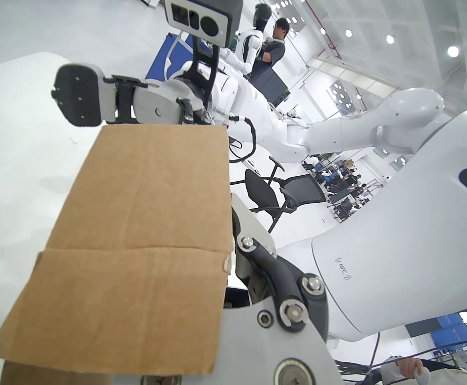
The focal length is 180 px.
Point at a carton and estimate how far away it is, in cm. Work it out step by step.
Pixel: (146, 219)
Opposite edges: (45, 246), (229, 251)
Apparent size = √((229 − 45)² + (251 − 246)²) = 184 px
Real size ≈ 6.8 cm
Depth = focal length × real size ÷ apparent size = 180 × 6.8 ÷ 184 = 6.7 cm
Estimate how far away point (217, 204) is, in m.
0.076
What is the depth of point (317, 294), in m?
0.070
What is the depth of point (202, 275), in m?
0.058
